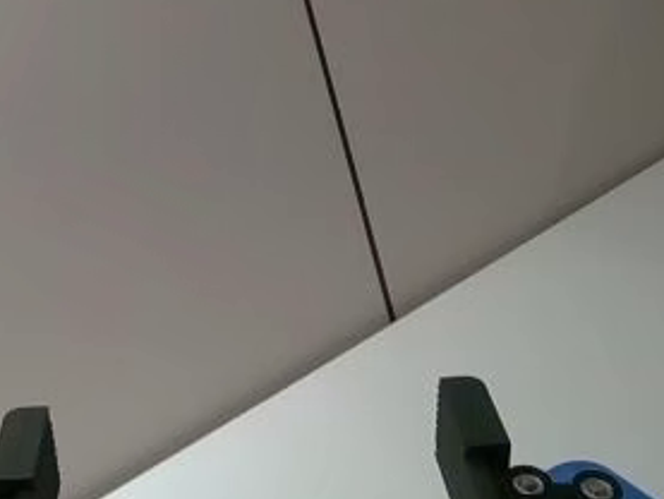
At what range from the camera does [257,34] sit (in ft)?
1.71

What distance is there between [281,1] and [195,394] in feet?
0.76

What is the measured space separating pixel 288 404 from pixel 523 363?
0.443ft

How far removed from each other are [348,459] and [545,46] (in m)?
0.31

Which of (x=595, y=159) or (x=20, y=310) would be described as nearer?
(x=20, y=310)

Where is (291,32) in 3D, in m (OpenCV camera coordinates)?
(-0.023, -0.124, 0.532)

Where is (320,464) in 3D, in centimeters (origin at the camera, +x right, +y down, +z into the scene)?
(-0.8, 11.1, 52.2)

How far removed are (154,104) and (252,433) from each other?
19.5cm

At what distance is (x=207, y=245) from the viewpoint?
0.54 meters

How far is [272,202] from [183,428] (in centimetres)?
14.0

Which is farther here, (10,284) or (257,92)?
(257,92)

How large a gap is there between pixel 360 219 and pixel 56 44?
0.22m

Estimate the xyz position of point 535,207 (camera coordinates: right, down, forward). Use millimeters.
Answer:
(139, -31, 678)

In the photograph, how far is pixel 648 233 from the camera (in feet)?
2.13

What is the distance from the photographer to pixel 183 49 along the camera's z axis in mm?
497

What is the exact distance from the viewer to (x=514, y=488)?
6.57 inches

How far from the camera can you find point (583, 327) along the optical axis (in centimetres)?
58.1

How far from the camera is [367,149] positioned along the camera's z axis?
0.58 meters

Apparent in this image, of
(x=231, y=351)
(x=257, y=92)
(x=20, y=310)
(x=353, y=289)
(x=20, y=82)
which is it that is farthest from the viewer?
(x=353, y=289)

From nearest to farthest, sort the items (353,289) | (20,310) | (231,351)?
(20,310) → (231,351) → (353,289)

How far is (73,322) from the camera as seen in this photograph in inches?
19.82

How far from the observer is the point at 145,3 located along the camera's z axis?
47.8cm
